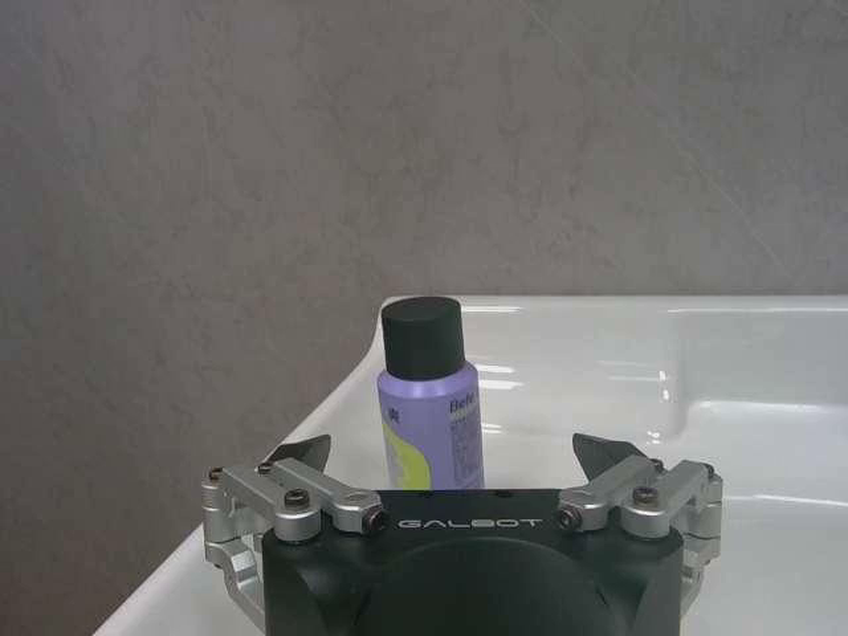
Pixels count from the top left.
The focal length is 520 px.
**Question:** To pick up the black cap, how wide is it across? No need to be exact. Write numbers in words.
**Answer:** Three centimetres.

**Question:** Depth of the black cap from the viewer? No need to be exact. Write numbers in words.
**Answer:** Twenty centimetres.

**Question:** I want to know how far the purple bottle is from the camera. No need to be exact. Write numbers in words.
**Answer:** Twenty-one centimetres.

